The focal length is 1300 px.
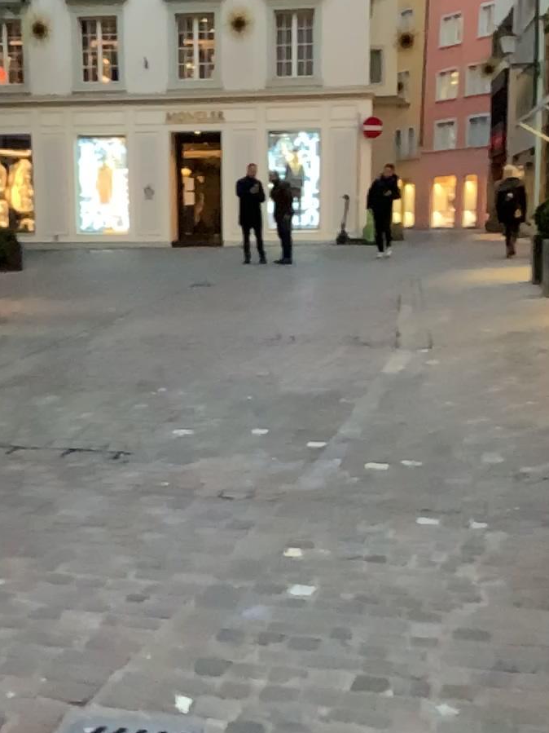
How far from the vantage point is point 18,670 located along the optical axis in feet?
10.6

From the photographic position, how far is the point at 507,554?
4248mm

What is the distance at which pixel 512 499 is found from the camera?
4.91 meters

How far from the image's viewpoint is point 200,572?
13.2 ft

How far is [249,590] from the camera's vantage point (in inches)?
152

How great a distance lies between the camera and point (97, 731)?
2.90 metres
